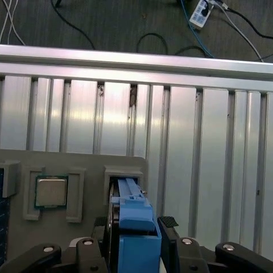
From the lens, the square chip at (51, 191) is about 9 inches away.
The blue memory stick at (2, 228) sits 9 inches from the camera.
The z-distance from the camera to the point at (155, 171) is 11 inches.
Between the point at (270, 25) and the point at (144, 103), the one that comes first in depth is the point at (144, 103).
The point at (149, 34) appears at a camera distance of 45 inches.
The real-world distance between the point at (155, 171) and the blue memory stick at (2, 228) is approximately 7 inches.
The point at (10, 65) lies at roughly 10 inches from the camera.
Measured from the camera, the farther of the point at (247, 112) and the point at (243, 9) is the point at (243, 9).
